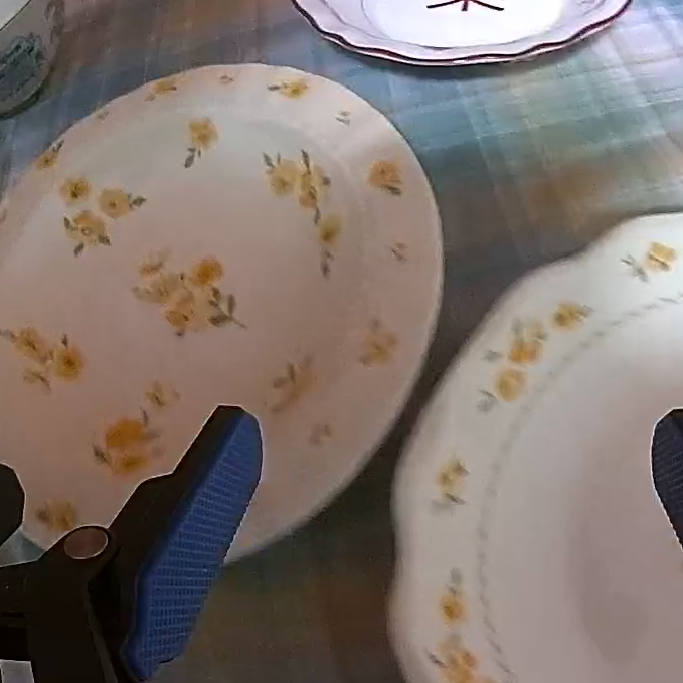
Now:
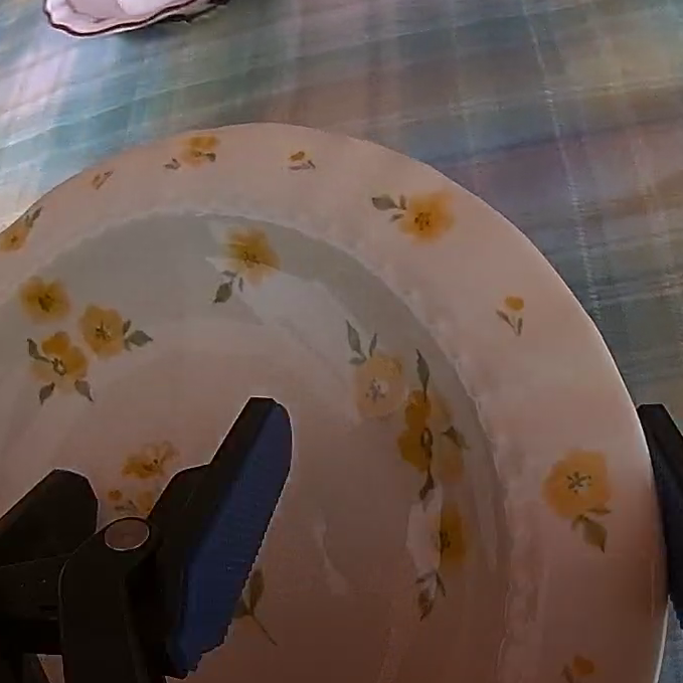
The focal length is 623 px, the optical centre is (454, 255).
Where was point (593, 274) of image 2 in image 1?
out of view
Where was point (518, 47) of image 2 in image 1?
out of view
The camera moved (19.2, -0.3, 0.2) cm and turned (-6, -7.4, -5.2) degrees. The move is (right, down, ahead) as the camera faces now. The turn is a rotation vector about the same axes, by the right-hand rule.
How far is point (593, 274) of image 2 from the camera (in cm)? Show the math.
Match in image 1: out of view, so can't triangulate
Depth ≈ 18.3 cm
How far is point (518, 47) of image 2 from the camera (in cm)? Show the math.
Match in image 1: out of view, so can't triangulate
Depth ≈ 22.5 cm
